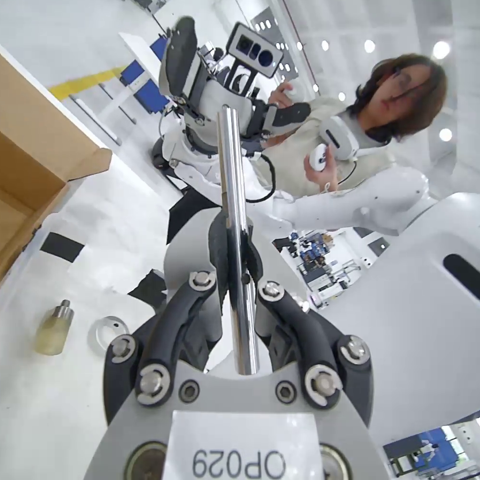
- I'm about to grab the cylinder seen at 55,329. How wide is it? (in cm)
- It's about 2.9 cm across.
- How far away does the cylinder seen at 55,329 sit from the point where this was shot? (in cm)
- Estimated at 23.0 cm.
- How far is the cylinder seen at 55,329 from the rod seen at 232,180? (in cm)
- I get 25.2 cm.
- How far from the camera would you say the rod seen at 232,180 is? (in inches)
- Approximately 4.9 in.
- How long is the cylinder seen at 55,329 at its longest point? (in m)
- Around 0.056 m, longest side.
